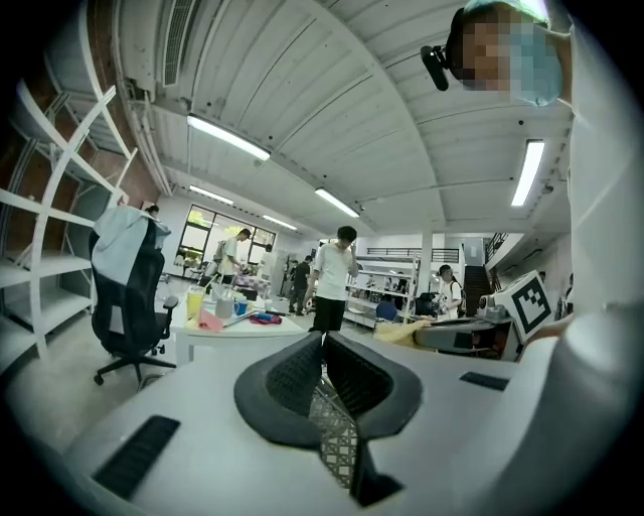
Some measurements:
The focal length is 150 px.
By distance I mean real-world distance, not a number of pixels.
- Please determine how far apart point (455, 338) and point (318, 179) are.
- 3.1 m.
- Which one is closer up, point (397, 232) or point (455, 338)?
- Point (455, 338).
- Measure point (327, 173) to point (200, 181), straight line.
- 3.2 m.
